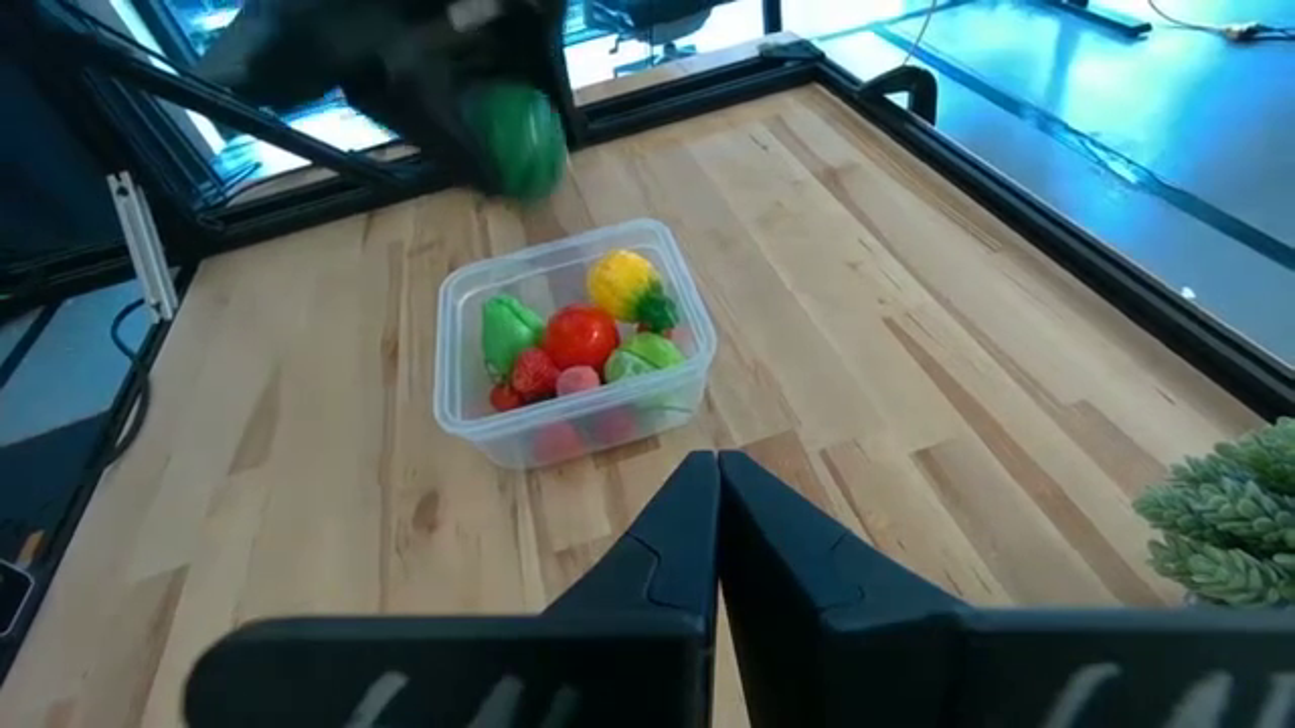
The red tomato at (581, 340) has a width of 49 mm.
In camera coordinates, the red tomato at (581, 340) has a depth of 431 mm.
